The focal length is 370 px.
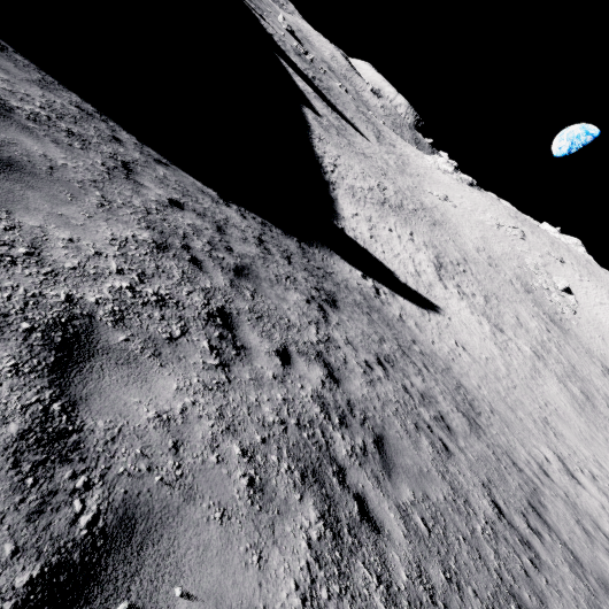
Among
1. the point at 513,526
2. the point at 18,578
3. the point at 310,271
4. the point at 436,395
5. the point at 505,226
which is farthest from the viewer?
the point at 505,226

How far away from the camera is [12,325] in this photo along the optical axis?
101 inches

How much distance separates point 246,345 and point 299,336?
6.18 feet

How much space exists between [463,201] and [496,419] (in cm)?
5844

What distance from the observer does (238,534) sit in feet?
8.09

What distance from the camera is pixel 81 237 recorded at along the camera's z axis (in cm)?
405

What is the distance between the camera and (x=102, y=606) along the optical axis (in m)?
1.69

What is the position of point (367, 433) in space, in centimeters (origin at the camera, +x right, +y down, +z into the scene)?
(90, 185, 520)

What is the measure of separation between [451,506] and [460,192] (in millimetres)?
71393

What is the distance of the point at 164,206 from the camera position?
6.88 m

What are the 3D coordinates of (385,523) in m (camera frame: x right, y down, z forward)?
(0.85, 2.28, 3.75)

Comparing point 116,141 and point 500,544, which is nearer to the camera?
point 500,544

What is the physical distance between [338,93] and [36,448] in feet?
265

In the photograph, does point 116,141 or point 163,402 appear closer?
point 163,402

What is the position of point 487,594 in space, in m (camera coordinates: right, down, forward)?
(2.06, 3.26, 4.01)

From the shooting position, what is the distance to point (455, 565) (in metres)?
4.02

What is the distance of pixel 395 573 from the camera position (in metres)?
3.24

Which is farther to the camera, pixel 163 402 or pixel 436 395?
pixel 436 395

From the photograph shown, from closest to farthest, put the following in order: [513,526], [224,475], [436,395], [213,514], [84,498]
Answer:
[84,498] → [213,514] → [224,475] → [513,526] → [436,395]

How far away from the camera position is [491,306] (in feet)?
100

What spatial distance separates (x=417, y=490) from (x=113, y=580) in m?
4.10

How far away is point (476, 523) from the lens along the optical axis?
5307 millimetres

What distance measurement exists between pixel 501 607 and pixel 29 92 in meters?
9.90
